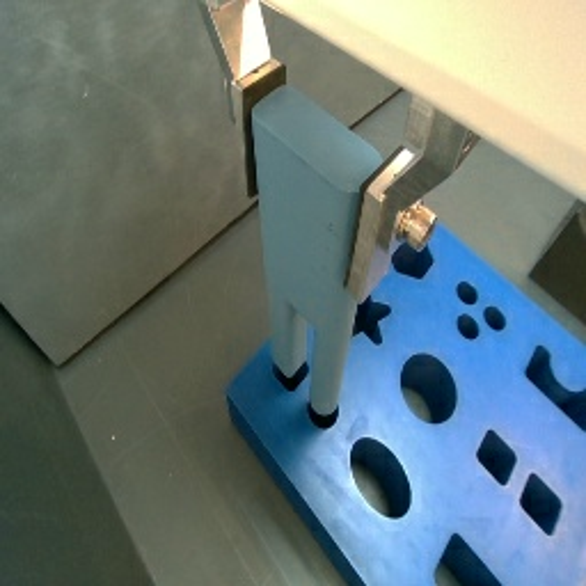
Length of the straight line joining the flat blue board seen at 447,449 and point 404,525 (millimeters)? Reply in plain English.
About 53mm.
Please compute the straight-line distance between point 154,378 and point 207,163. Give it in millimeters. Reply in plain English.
Somewhere around 167mm.
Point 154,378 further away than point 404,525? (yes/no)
yes
